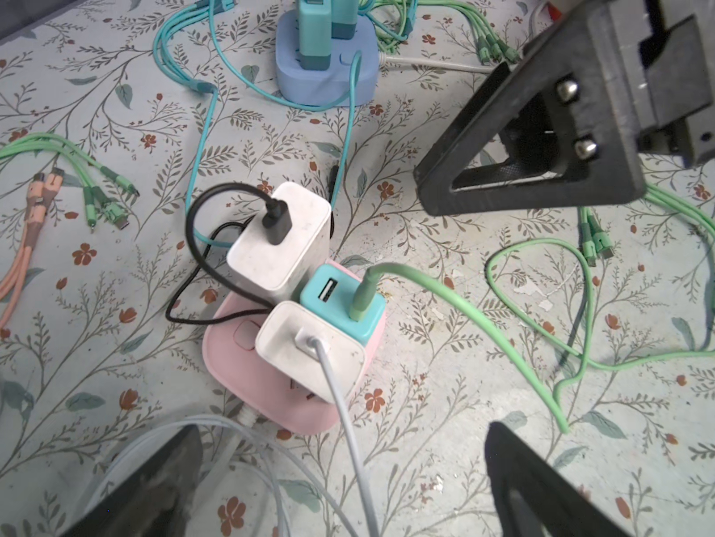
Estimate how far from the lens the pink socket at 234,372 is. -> Roughly 197 millimetres.
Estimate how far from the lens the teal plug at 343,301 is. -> Roughly 150 millimetres.
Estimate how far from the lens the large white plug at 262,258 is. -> Roughly 142 millimetres.
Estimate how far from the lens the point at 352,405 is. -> Roughly 204 millimetres.
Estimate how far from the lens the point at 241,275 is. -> Roughly 139 millimetres.
